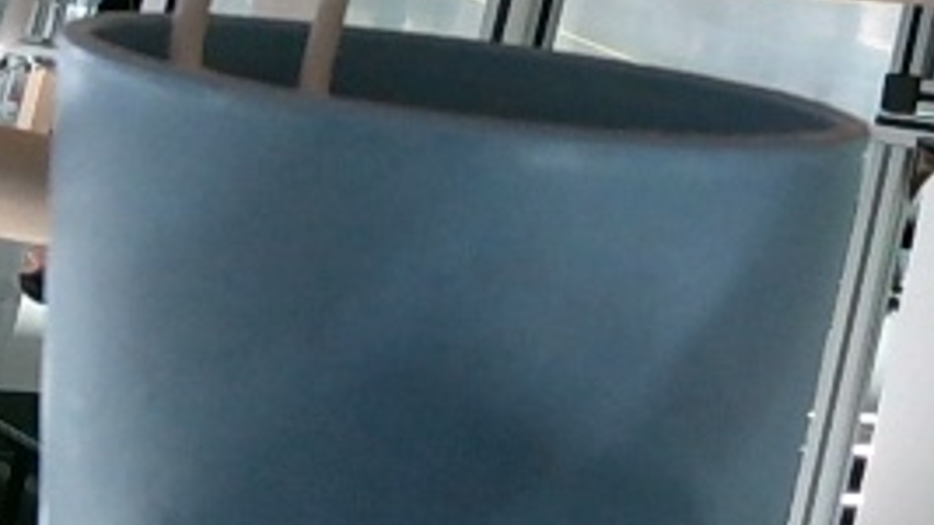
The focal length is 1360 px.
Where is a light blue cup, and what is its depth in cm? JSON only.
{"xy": [432, 355], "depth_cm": 9.4}
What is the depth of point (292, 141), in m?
0.092
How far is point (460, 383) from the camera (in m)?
0.095
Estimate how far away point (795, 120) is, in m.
0.138
